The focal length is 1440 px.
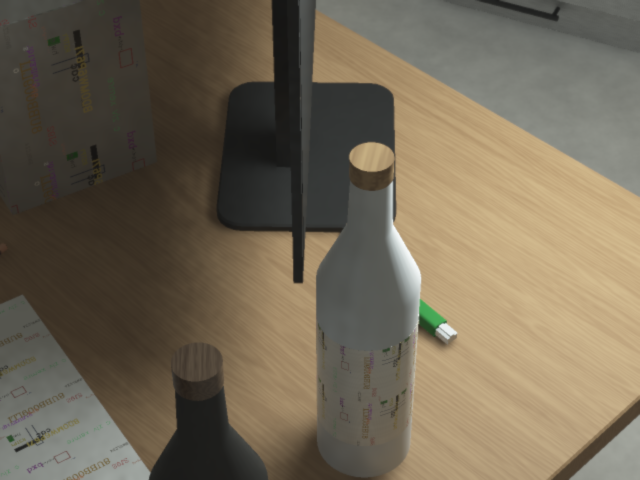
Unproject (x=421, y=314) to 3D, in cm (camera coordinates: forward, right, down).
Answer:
(124.8, 8.8, 6.5)

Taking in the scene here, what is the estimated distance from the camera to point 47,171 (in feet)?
4.430

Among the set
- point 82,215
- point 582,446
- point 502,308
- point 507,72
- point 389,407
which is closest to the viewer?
point 389,407

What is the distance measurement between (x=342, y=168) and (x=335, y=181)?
0.066 feet

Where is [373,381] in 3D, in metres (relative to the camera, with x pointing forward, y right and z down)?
(1.059, 0.039, 0.104)

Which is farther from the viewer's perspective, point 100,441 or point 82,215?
point 82,215

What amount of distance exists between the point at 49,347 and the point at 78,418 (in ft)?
0.282

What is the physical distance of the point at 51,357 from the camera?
1.232 m

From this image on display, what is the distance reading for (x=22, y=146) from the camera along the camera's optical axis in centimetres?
131.6

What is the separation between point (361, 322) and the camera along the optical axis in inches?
39.98

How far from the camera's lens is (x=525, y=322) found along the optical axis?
126.0 centimetres

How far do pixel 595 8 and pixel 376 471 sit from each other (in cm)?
149.8

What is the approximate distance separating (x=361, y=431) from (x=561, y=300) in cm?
27.3

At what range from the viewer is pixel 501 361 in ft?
4.026

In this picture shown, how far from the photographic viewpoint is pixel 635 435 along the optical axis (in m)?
1.930

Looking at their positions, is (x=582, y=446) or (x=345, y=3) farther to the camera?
(x=345, y=3)

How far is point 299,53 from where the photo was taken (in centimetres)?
100.4
